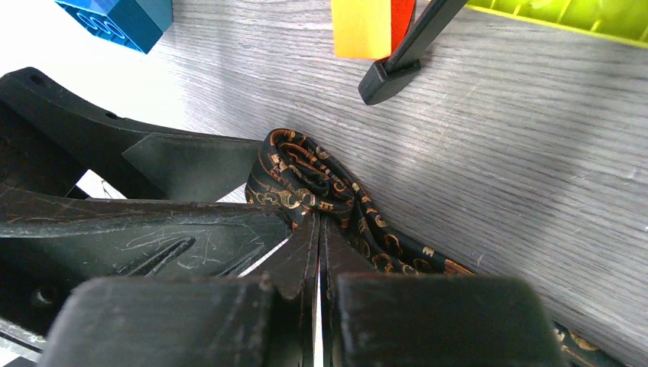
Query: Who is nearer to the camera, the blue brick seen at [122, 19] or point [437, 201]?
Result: Point [437, 201].
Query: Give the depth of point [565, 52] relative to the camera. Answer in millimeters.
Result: Roughly 82 millimeters.
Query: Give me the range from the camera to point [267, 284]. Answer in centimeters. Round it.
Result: Roughly 4 centimeters.
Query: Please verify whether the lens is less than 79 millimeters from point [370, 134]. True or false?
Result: False.
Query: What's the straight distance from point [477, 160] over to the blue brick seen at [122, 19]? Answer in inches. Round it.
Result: Roughly 8 inches.
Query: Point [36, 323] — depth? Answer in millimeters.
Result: Roughly 100 millimeters.
